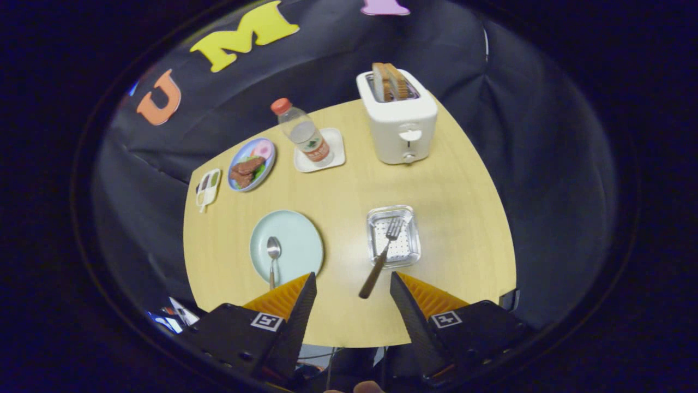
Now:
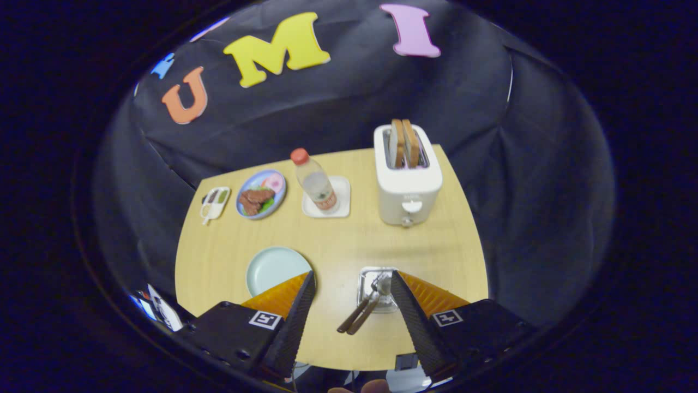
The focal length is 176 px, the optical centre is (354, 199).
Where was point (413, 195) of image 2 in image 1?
[409, 124]
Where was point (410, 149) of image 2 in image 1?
[396, 84]
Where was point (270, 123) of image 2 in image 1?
[249, 96]
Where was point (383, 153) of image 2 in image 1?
[369, 92]
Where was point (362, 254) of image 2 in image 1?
[367, 201]
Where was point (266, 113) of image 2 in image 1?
[243, 88]
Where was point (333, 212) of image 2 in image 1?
[328, 162]
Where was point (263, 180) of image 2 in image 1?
[251, 151]
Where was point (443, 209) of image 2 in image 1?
[444, 146]
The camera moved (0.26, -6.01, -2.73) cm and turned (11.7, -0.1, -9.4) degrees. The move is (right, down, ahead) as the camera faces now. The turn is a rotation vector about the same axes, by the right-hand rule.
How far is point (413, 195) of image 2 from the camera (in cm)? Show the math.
Match in image 1: (409, 124)
Lens distortion: too large to triangulate
Depth ≈ 28.8 cm
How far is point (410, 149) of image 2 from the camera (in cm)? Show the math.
Match in image 1: (396, 84)
Lens distortion: too large to triangulate
Depth ≈ 30.7 cm
